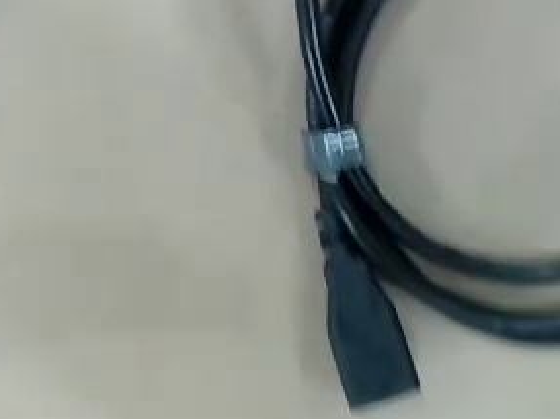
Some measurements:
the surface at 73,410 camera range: 22.5 centimeters
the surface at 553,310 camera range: 21.3 centimeters
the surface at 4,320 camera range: 22.5 centimeters
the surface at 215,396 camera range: 22.2 centimeters
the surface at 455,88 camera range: 21.2 centimeters
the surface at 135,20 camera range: 21.7 centimeters
